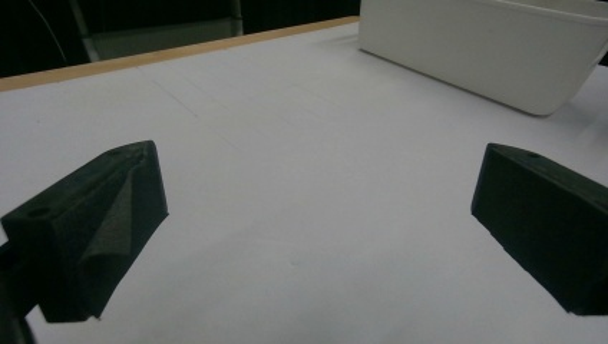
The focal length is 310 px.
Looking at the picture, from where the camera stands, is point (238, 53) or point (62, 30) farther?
point (62, 30)

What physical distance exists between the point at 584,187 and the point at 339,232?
0.135 meters

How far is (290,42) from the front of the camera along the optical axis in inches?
18.95

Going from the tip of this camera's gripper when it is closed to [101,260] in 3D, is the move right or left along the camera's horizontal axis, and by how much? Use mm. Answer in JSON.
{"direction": "left", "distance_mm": 45}

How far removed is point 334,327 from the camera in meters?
0.146

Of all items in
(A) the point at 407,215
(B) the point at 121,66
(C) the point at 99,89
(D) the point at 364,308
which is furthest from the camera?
(B) the point at 121,66

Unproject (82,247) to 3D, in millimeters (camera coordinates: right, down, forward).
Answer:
(-41, 14, 57)

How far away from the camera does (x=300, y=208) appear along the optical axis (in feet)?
0.671

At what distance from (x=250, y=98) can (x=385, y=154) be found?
0.154 meters

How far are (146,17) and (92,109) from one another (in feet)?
5.140

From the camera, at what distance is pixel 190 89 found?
33.4cm

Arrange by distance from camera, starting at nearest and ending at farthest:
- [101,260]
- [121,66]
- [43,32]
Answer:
1. [101,260]
2. [121,66]
3. [43,32]

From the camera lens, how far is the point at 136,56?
0.440 meters

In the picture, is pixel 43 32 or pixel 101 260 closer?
pixel 101 260

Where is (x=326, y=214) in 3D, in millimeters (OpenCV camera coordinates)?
(14, 27, 202)

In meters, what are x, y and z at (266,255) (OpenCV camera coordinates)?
(-0.022, 0.047, 0.175)

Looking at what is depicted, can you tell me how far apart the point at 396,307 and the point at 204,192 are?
138mm

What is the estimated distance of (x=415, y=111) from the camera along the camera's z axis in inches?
12.65

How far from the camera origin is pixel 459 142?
10.97 inches

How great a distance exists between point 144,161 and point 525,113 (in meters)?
0.379

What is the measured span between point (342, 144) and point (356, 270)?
4.85 inches

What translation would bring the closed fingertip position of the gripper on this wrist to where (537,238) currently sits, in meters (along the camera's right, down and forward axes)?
(0.049, 0.020, -0.036)

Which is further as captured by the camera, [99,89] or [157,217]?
[99,89]

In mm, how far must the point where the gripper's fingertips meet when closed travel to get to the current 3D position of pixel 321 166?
133

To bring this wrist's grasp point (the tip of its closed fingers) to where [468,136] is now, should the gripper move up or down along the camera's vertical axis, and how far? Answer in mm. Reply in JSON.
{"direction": "up", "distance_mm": 28}

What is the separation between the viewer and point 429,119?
1.012 feet

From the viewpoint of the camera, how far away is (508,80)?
319 millimetres
